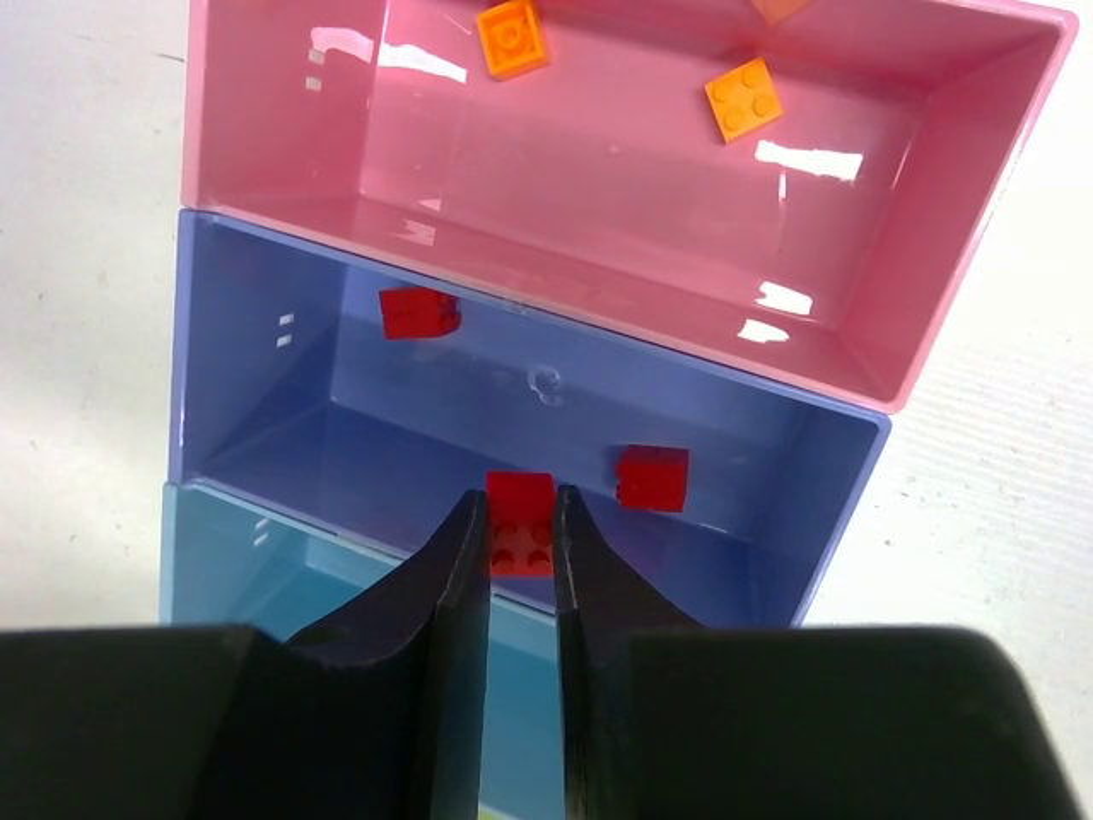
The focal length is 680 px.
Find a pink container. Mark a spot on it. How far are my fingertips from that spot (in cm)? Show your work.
Where the fingertips would meet: at (526, 502), depth ≈ 14.9 cm
Pink container: at (798, 251), depth ≈ 19.4 cm
Ahead = object depth - fingertip depth = 19.4 - 14.9 = 4.5 cm
Right of the fingertips ≈ 7.7 cm
Down from the fingertips ≈ -6.6 cm
Total distance = √(ahead² + right² + down²) = √(4.5² + 7.7² + (-6.6)²) = 11.1 cm
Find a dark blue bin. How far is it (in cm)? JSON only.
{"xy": [350, 431], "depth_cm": 23.2}
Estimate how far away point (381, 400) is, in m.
0.24
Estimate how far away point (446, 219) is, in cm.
21.6
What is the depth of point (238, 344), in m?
0.19
